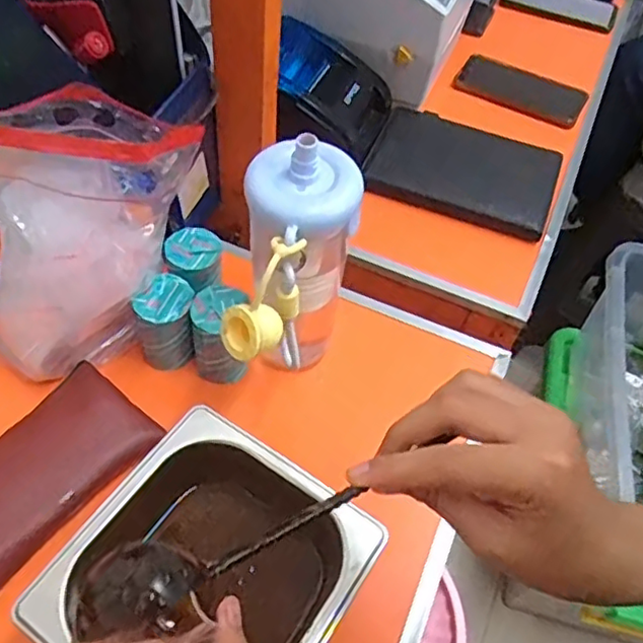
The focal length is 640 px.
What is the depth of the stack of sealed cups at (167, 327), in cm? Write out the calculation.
Edges: (164, 272), (162, 370)
True size ≈ 8.6 cm
Size in pixels = √((164 - 162)² + (370 - 272)²) = 98 px
Distance = focal length × true size / size in pixels = 640 × 8.6 / 98 = 56.2 cm
